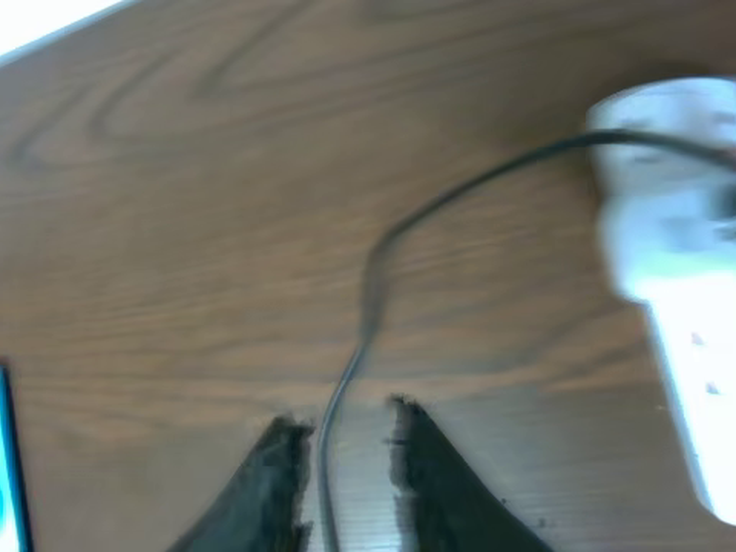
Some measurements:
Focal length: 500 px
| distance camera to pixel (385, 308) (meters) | 0.306 |
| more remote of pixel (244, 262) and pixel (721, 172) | pixel (244, 262) |
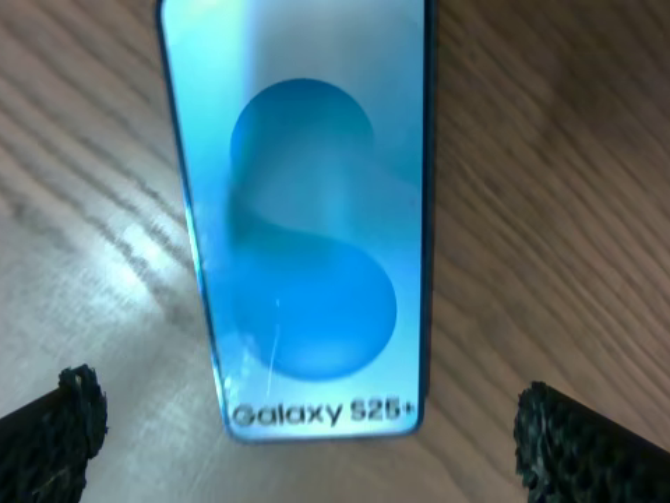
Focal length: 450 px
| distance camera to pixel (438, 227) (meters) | 0.156 |
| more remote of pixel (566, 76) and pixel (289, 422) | pixel (289, 422) |
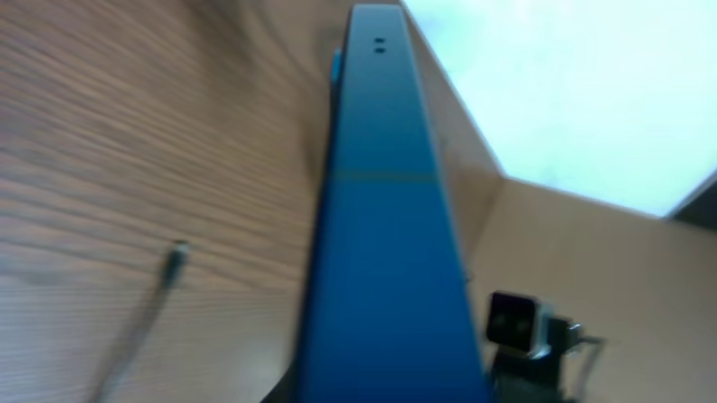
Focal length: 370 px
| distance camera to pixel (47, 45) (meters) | 0.189 |
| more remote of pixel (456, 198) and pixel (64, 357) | pixel (456, 198) |
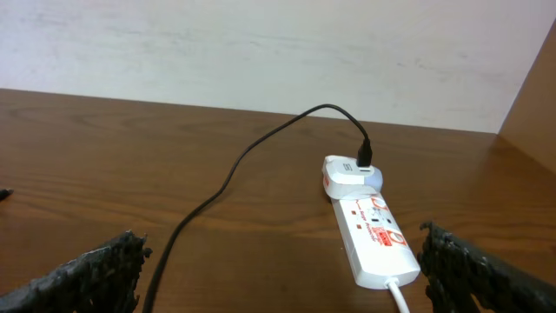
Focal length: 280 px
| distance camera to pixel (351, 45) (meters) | 0.560 |
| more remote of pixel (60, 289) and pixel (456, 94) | pixel (456, 94) |
